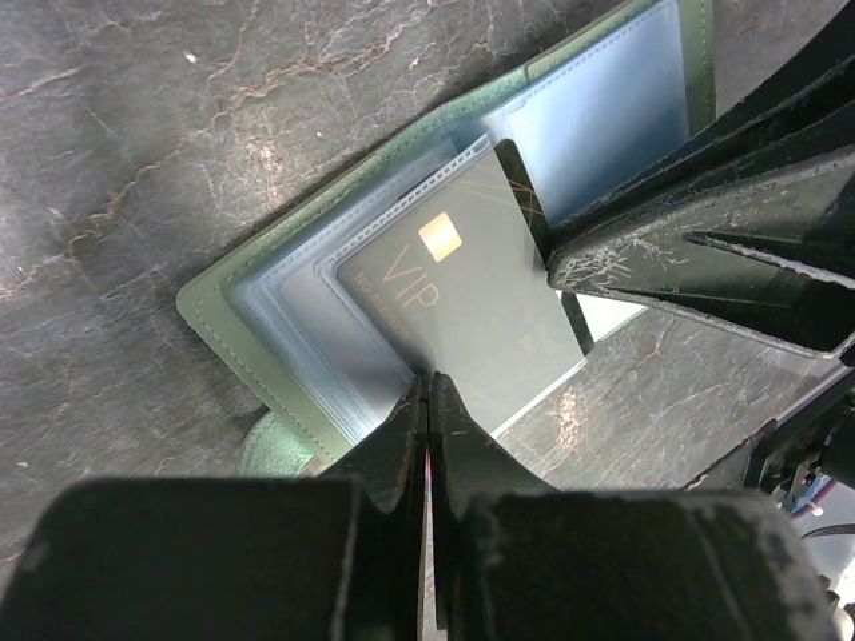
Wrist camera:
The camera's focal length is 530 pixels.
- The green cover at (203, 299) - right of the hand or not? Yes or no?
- no
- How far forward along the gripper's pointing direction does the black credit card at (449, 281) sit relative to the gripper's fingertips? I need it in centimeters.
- 1.6 centimeters
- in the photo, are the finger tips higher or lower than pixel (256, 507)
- higher
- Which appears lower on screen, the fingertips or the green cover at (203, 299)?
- the fingertips
